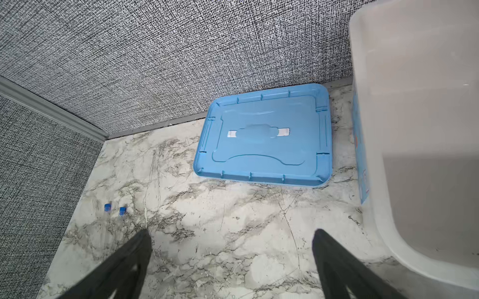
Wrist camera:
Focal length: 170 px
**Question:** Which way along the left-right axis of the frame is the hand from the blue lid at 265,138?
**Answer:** left

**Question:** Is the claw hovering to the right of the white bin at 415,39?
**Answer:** No.

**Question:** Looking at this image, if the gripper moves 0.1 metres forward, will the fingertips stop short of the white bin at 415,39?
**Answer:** Yes.

